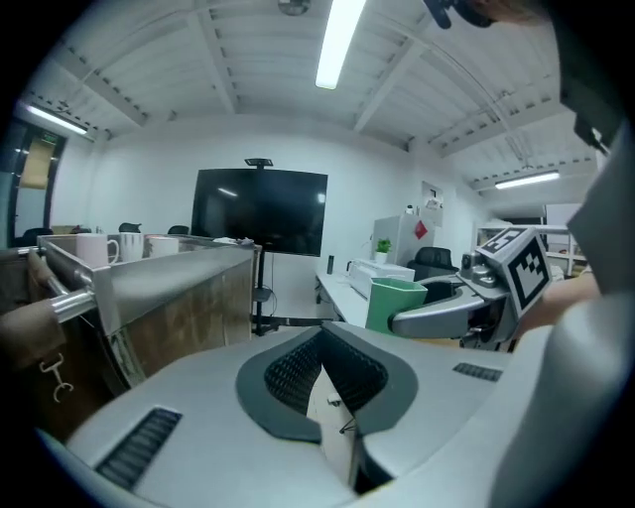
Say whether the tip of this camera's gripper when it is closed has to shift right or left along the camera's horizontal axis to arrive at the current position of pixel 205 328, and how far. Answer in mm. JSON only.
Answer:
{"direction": "left", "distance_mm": 310}

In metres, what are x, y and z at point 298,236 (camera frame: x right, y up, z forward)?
(-0.180, 0.123, 1.222)

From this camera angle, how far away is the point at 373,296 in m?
0.15

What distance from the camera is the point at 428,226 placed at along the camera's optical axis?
1415 mm

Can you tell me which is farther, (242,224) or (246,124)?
(246,124)

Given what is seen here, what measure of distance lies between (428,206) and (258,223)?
2.19 metres

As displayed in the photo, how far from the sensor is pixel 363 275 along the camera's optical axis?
106.3 centimetres

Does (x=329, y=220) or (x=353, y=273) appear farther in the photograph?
(x=329, y=220)

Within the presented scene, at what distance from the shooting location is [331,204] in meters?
1.80

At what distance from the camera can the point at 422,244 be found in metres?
1.42

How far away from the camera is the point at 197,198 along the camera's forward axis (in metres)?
1.12

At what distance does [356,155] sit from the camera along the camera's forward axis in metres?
1.80

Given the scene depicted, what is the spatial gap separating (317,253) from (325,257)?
58.9 centimetres

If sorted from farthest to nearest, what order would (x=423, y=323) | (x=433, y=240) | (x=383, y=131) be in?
(x=383, y=131)
(x=433, y=240)
(x=423, y=323)

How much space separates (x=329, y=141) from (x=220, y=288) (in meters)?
2.09

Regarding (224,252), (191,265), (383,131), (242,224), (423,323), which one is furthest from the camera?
(383,131)

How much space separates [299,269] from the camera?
1.76 m

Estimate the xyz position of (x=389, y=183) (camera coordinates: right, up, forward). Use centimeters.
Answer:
(98.3, 97.3, 190.9)

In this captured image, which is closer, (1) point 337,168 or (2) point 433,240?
(2) point 433,240

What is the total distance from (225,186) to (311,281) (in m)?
1.36

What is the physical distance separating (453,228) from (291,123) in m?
2.93

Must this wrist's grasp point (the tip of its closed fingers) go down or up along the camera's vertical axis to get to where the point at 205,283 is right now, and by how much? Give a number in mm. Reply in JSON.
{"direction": "down", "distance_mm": 27}

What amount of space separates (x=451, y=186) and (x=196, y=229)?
3.52 meters

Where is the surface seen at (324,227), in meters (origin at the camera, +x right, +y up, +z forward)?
(0.060, 0.291, 1.803)

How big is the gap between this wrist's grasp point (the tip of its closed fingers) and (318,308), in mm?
1854

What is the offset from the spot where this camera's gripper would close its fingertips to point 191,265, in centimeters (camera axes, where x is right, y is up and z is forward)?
(-27.8, 2.4, 15.0)

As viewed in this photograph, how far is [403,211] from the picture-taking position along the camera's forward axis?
1.97m
